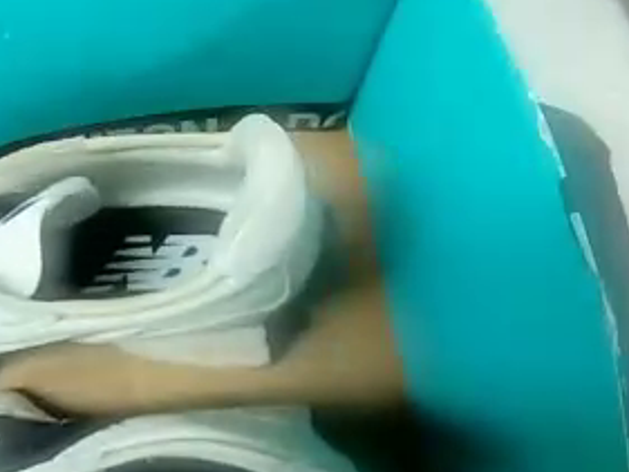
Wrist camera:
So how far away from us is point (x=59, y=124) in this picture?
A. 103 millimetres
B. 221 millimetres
B

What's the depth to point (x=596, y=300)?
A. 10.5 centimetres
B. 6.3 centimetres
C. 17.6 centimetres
A

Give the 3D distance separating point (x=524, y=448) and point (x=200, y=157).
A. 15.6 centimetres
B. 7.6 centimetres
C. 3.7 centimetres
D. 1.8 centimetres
A

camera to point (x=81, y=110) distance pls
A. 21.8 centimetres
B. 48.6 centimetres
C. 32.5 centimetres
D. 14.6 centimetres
A

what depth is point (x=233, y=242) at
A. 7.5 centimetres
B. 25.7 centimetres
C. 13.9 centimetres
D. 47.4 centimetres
C

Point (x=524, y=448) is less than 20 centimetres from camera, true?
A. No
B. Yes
B

